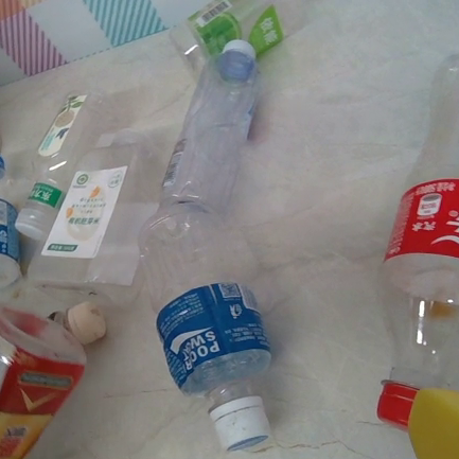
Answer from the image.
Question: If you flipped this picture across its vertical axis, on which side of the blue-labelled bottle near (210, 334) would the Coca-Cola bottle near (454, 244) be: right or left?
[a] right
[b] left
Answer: [b]

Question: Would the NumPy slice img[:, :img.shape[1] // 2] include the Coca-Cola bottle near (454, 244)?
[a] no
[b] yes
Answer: [a]

